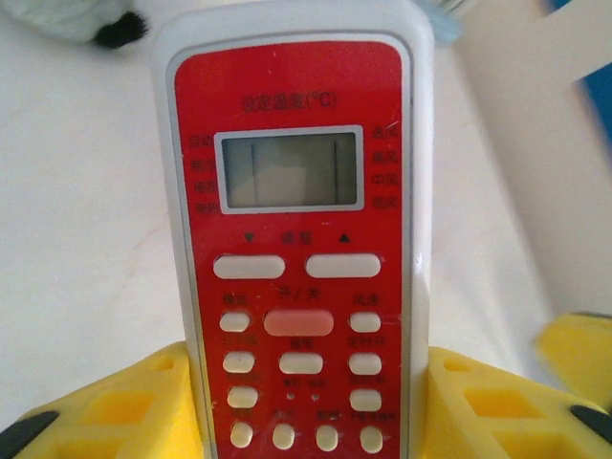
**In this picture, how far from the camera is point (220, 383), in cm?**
8.3 cm.

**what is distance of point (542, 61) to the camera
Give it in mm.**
576 mm.

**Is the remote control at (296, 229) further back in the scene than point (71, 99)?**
No.

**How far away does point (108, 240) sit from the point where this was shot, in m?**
0.257 m.

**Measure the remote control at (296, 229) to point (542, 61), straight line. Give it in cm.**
67.3 cm.

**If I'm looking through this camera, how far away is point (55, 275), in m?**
0.234 m.

